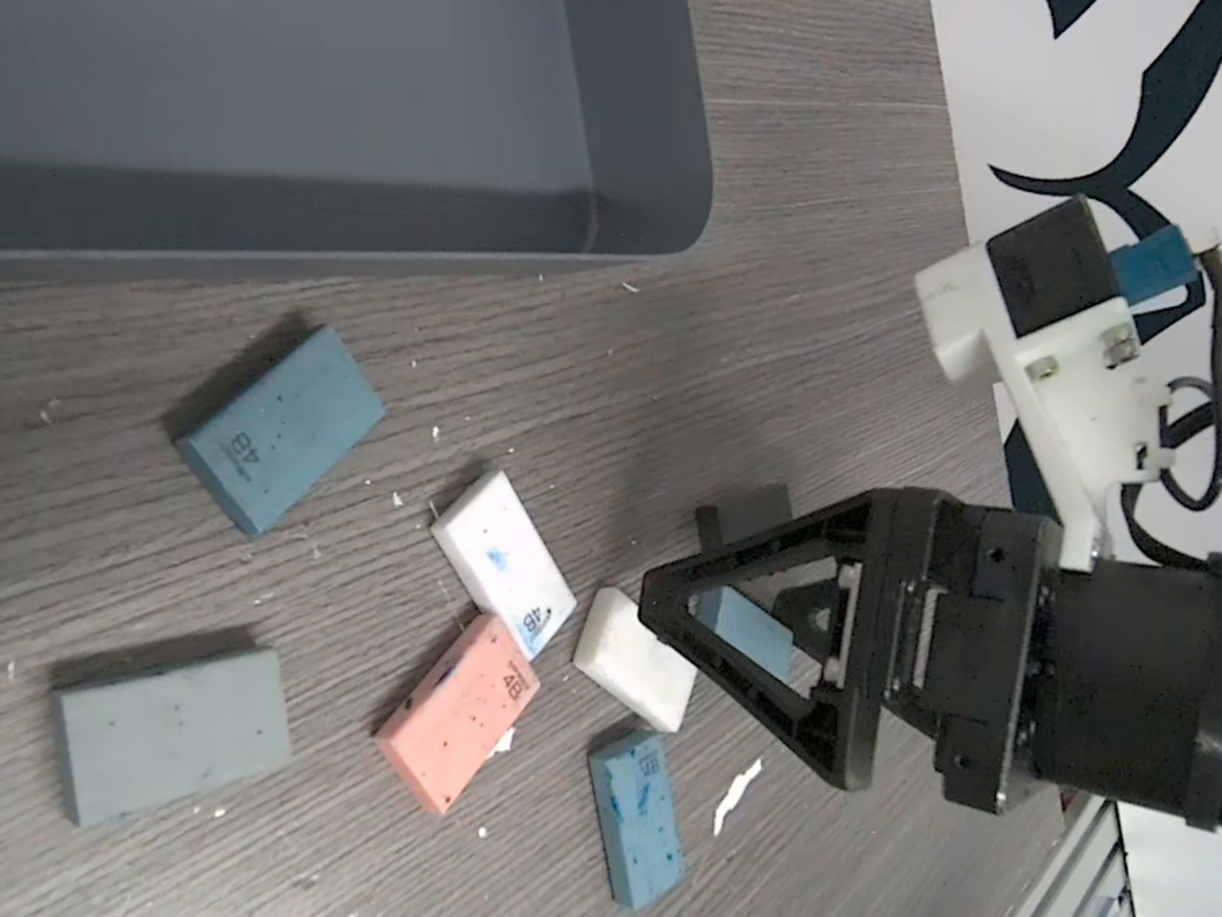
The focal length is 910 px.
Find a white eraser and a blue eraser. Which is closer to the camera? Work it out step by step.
White eraser: at (502, 563), depth ≈ 25.0 cm
Blue eraser: at (279, 444), depth ≈ 20.5 cm
Comparison: 20.5 < 25.0
Answer: blue eraser
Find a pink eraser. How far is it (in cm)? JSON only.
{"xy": [461, 712], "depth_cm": 23.6}
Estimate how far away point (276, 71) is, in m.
0.216
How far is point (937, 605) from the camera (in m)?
0.213
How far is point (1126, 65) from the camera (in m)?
0.478
